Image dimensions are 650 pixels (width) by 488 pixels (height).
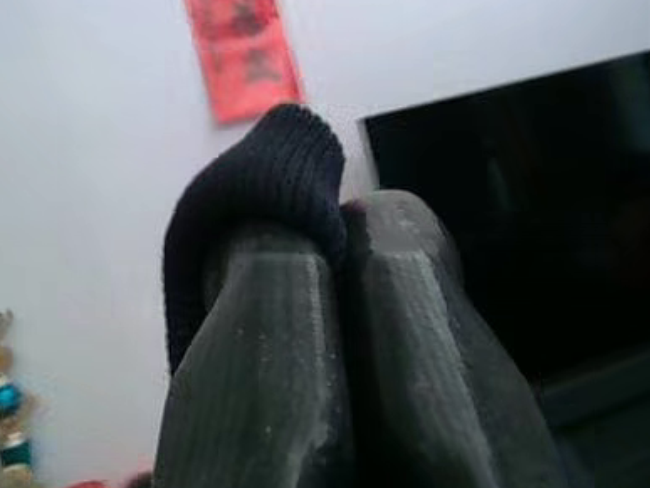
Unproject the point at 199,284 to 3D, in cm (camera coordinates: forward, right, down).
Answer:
(8.7, -1.6, 0.5)

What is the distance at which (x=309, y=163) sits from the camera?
0.086m

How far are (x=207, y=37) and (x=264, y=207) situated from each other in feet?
4.225

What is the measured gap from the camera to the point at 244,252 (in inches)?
3.02

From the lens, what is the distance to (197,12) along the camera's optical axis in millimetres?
1276

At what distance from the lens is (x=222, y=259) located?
0.261ft

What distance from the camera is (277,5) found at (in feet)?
4.335

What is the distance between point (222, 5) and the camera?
50.75 inches

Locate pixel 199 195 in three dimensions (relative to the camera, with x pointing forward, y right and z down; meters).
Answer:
(0.087, -0.017, -0.006)

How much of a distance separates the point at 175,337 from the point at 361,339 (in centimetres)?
3.6

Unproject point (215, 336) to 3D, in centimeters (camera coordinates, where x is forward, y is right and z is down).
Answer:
(6.6, -1.1, 0.9)

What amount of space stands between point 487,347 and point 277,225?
0.027m

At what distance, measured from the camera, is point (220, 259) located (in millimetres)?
80

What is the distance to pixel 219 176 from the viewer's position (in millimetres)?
85

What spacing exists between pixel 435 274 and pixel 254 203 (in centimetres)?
2.3

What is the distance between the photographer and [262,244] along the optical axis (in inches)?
3.03
